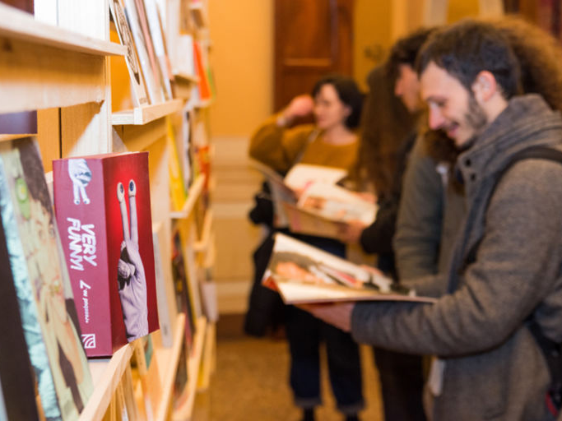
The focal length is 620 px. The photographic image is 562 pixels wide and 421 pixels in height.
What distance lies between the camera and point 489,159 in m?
1.49

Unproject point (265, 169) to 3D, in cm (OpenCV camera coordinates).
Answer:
(-7, -17, 264)

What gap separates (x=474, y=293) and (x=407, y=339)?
8.7 inches

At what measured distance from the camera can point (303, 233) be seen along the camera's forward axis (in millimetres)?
2995

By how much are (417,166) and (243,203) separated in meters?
2.57

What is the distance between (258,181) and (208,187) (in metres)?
1.15

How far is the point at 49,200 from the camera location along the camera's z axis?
660 millimetres

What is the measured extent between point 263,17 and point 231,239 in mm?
1623

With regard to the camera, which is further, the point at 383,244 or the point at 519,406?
the point at 383,244

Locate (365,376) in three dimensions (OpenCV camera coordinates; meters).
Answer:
(0.53, 1.04, 3.89)

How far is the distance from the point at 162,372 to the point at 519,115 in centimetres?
102

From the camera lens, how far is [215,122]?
4.49 metres

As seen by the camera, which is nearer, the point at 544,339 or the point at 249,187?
the point at 544,339

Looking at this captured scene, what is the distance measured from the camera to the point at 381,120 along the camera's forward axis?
2693mm

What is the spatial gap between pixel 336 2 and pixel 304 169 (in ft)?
6.99

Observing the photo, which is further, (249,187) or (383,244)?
(249,187)

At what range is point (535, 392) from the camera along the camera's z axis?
146cm

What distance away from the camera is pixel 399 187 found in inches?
96.4

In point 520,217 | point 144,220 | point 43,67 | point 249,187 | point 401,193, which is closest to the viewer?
point 43,67

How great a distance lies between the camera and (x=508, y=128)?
4.81 feet

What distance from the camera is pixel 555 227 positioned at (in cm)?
137

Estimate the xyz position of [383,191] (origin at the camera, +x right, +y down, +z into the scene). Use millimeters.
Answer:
(439, -83, 2649)

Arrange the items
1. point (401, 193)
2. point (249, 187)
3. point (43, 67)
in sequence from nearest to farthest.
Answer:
point (43, 67), point (401, 193), point (249, 187)
